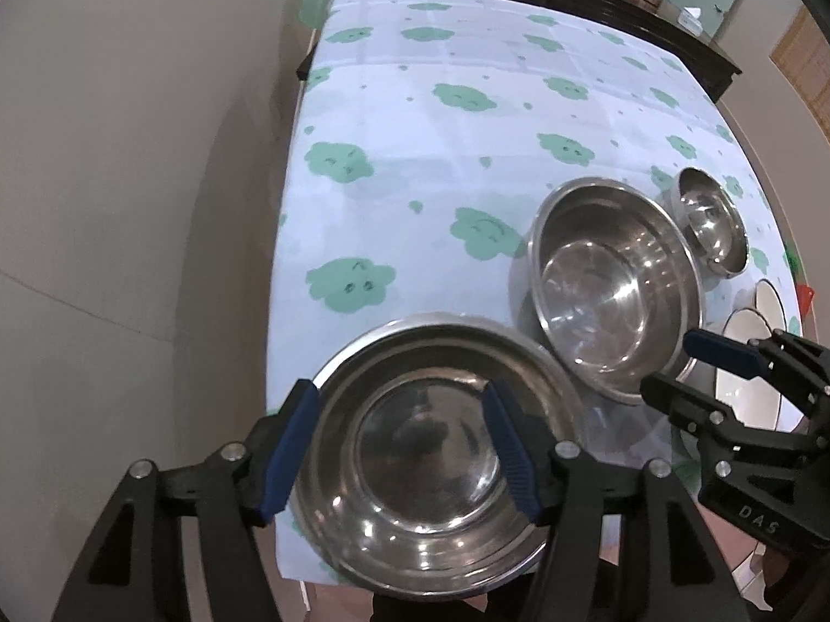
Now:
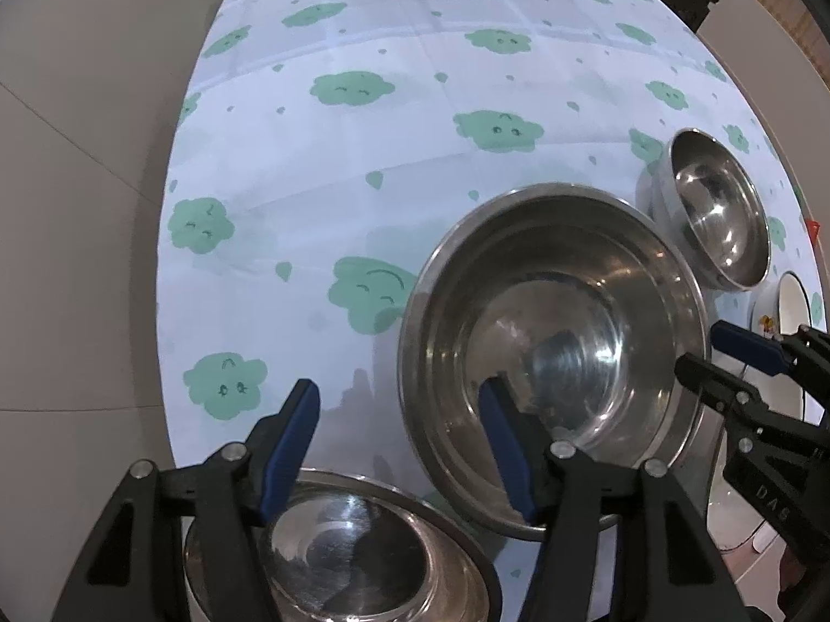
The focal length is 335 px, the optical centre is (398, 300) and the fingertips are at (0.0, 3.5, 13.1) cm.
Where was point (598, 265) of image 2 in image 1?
[630, 242]
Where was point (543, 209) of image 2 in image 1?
[602, 194]
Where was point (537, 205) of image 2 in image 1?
[599, 190]
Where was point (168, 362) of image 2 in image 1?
[290, 262]
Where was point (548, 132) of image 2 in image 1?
[597, 157]
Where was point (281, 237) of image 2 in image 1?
[413, 183]
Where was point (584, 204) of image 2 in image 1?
[626, 196]
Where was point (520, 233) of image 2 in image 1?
[585, 208]
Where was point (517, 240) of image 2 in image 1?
[584, 212]
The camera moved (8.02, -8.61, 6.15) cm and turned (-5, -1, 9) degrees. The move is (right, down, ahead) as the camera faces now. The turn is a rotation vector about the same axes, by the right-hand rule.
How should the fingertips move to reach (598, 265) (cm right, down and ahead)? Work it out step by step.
Match in image 1: (630, 242)
Lens distortion: too large to triangulate
Depth by eye ≈ 17.7 cm
Right of the camera ≈ 12.1 cm
Down from the camera ≈ -2.1 cm
Offset = (right, down, depth) - fingertips = (12.1, -2.1, 17.7) - (0.0, 3.5, 13.1) = (12.1, -5.6, 4.6) cm
Between the fingers? no
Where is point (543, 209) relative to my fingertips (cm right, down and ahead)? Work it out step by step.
Match in image 1: (602, 194)
Lens distortion: too large to triangulate
Depth by eye ≈ 15.5 cm
Right of the camera ≈ 7.4 cm
Down from the camera ≈ -4.6 cm
Offset = (right, down, depth) - fingertips = (7.4, -4.6, 15.5) - (0.0, 3.5, 13.1) = (7.4, -8.1, 2.4) cm
Between the fingers? no
